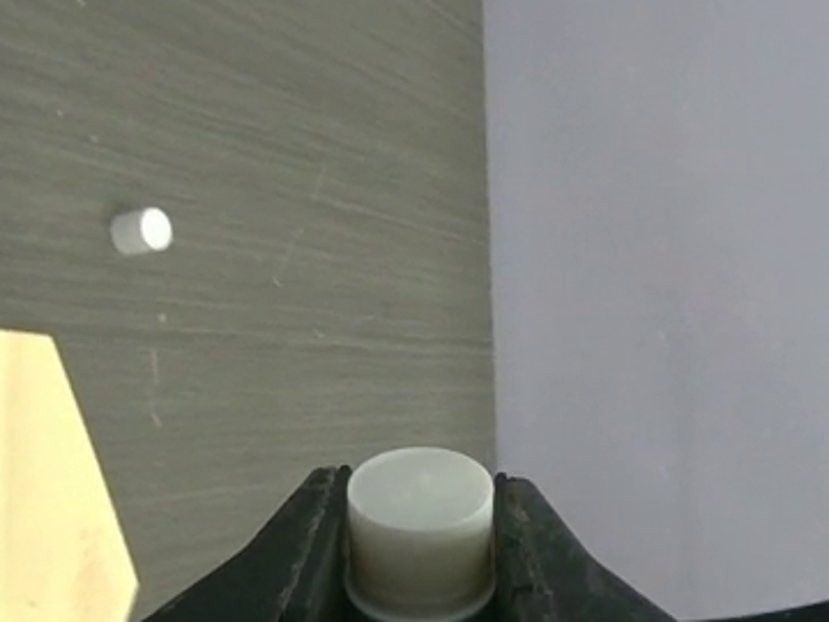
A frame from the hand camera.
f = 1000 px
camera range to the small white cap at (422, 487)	5 in
